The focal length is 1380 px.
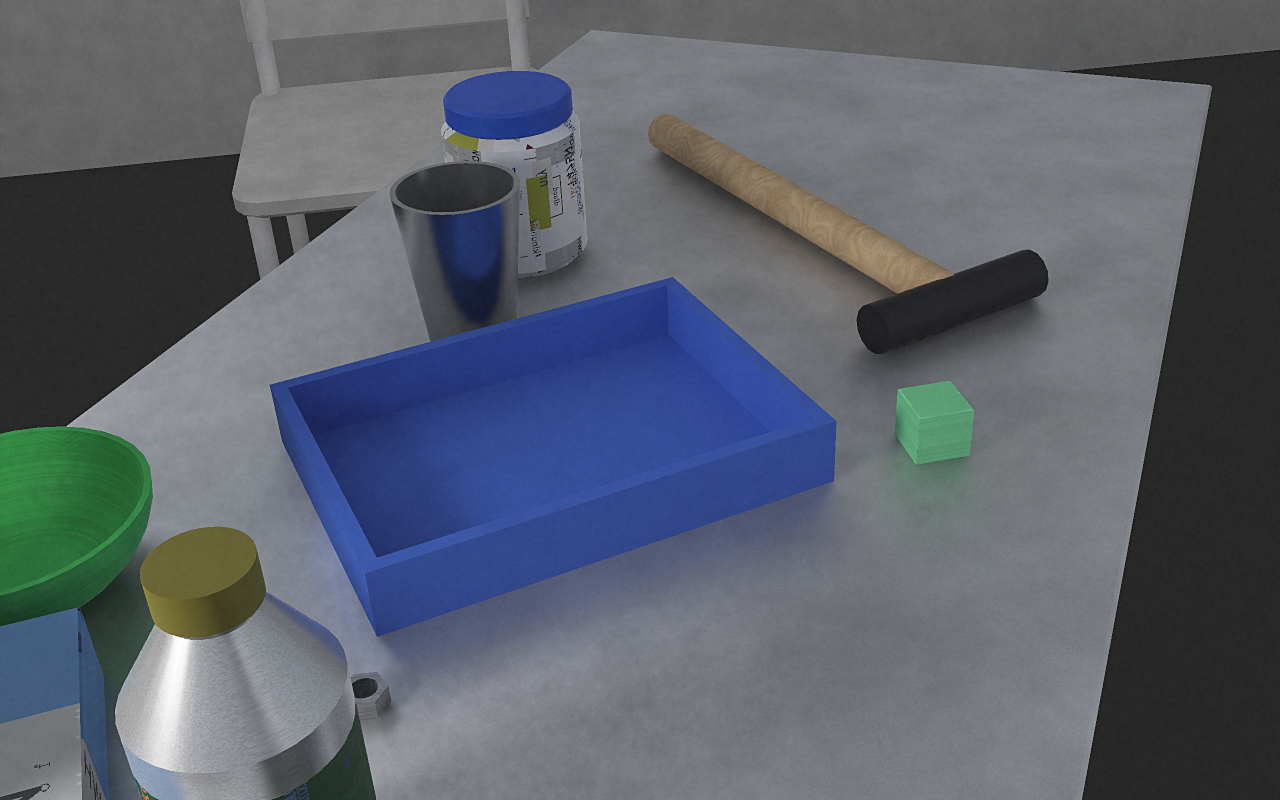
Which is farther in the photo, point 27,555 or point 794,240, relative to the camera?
point 794,240

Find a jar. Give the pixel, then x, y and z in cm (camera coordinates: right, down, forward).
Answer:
[531, 146], at (-6.0, -14.0, 76.5)

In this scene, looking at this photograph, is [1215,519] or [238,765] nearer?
[238,765]

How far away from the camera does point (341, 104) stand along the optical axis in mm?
2041

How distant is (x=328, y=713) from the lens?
0.378 metres

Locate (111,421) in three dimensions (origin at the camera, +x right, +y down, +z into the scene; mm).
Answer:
(-267, 11, 699)

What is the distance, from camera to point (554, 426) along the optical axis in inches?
26.47

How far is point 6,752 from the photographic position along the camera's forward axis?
18.11 inches

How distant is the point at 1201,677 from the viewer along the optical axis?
162.2 cm

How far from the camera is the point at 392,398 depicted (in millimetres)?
685

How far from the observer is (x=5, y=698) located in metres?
0.482

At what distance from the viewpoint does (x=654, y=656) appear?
53.9cm

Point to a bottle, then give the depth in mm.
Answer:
(236,686), 363 mm

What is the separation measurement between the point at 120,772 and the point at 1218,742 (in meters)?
1.351

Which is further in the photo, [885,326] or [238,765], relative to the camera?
[885,326]

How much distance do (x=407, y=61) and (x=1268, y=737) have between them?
2251 mm

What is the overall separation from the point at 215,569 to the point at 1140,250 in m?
0.616

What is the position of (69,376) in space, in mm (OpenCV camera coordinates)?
(-955, -39, 2316)

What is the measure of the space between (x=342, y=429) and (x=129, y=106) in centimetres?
261.7
